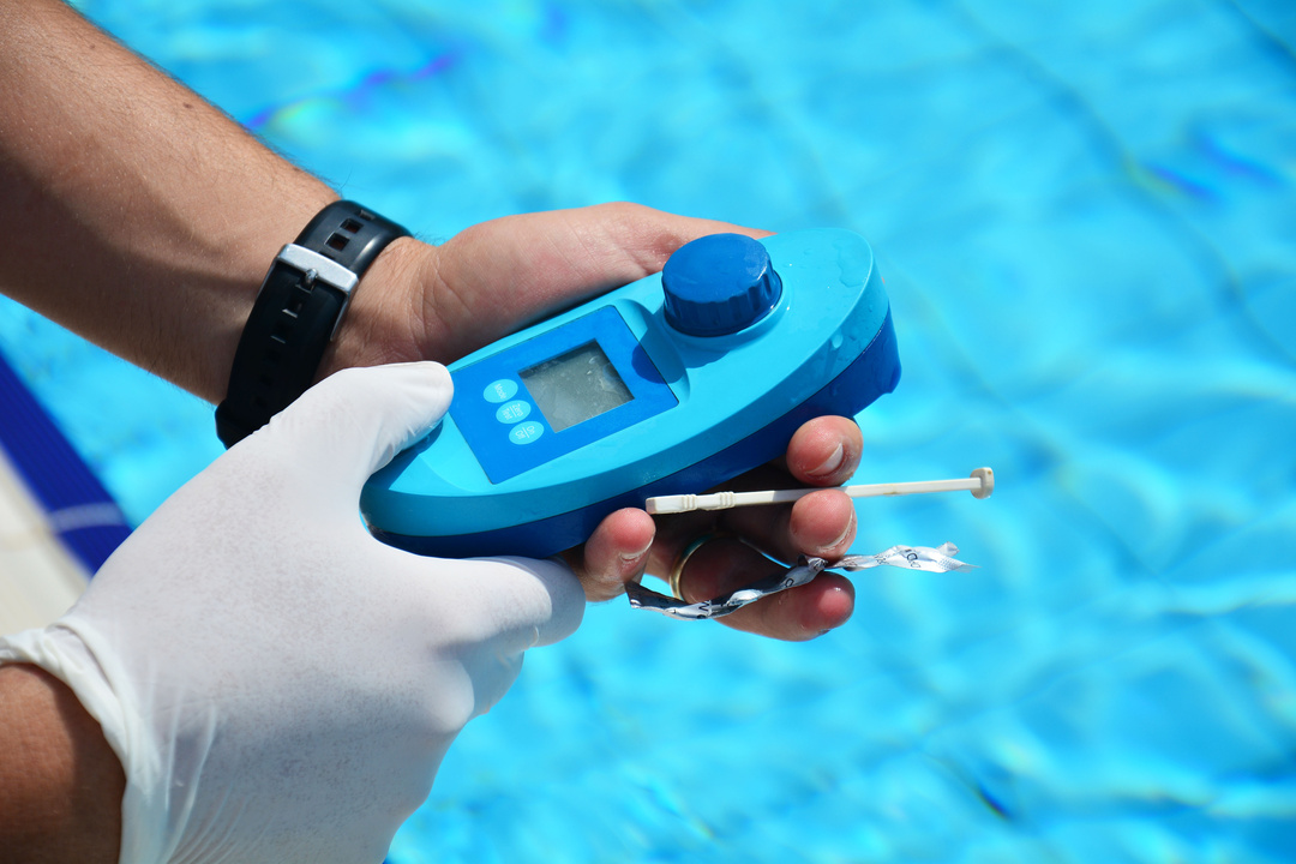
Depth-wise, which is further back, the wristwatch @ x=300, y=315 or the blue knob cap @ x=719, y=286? wristwatch
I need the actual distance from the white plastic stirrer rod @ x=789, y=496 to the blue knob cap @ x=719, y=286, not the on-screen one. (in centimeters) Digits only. 6.2
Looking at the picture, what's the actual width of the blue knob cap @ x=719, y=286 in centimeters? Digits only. 3.1
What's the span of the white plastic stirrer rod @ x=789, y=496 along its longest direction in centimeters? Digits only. 9.5
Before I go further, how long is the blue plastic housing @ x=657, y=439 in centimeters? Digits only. 15.5
